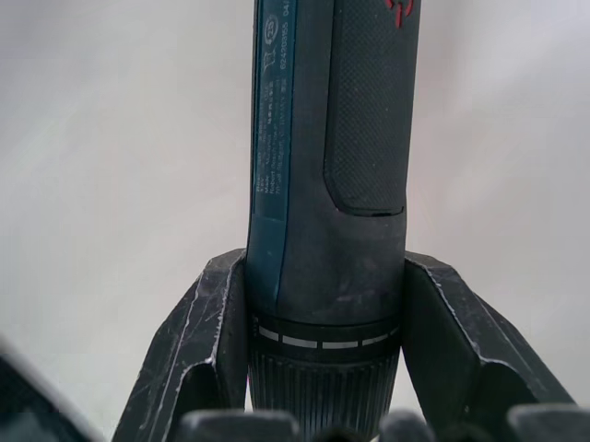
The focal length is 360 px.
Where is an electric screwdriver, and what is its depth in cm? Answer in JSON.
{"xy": [335, 66], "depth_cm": 6.6}
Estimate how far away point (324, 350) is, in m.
0.075
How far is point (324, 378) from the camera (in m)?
0.076
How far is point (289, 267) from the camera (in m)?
0.073
